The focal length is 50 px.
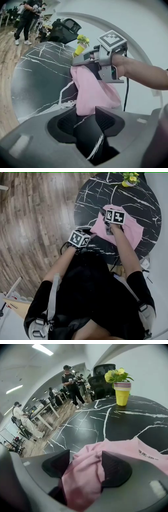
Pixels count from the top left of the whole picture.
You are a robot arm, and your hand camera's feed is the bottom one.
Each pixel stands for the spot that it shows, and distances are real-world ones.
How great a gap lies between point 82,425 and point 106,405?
0.17 m

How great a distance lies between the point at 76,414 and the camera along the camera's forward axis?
255 millimetres

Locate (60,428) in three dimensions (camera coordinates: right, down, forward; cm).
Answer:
(-11.1, 0.4, 22.6)

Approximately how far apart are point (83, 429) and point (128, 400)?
0.986ft

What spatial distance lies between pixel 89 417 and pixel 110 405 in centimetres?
12.4

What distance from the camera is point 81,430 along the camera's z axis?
0.17 m

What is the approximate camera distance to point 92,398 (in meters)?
1.05

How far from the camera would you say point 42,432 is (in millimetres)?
1643

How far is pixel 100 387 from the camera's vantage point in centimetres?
60.2

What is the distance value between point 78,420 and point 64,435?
0.09 metres

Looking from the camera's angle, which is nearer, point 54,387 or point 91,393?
point 91,393

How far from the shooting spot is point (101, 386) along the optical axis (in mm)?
586

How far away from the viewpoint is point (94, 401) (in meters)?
0.29

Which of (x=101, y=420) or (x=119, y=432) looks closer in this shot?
(x=119, y=432)

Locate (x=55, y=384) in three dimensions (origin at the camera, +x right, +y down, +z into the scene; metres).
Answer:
(-2.383, -3.432, 2.869)

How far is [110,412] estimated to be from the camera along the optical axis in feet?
0.60

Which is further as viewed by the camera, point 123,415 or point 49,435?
point 49,435
